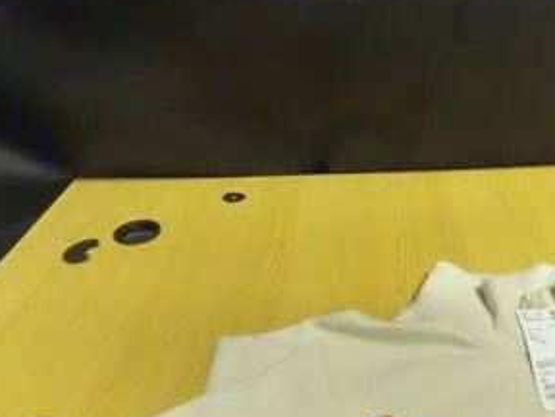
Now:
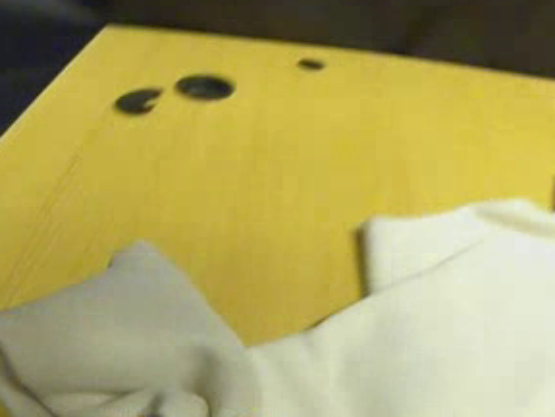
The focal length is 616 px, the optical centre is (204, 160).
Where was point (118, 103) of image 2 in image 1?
[65, 254]
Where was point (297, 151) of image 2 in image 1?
[192, 282]
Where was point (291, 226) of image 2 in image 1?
[171, 346]
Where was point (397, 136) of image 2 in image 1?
[283, 257]
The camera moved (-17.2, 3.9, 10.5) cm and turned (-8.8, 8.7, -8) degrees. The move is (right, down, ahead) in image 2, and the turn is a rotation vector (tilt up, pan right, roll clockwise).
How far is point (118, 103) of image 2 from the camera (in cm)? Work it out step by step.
Match in image 1: (65, 254)
Lens distortion: too large to triangulate
Estimated depth ≈ 50.9 cm
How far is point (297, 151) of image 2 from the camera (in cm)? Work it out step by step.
Match in image 1: (192, 282)
Lens distortion: too large to triangulate
Estimated depth ≈ 44.3 cm
